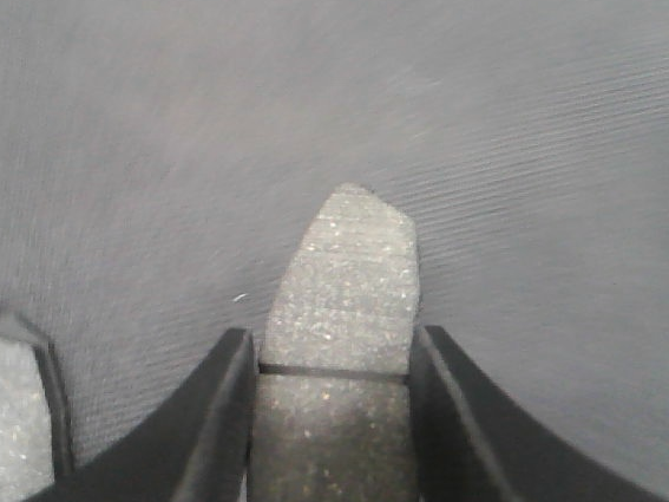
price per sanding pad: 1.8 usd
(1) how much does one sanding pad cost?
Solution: 1.8 usd
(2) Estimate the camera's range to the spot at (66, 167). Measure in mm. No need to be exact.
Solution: 200
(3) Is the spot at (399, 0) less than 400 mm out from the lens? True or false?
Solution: true
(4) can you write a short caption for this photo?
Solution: a speckled, sparkly grey object sits between two dark fingers over a dark surface.
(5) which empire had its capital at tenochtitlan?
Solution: the aztec empire
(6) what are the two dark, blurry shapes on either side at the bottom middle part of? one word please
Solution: gripper
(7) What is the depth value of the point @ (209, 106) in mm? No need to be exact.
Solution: 211
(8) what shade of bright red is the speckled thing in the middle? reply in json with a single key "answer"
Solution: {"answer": "it isn't red, it's a pale grey"}
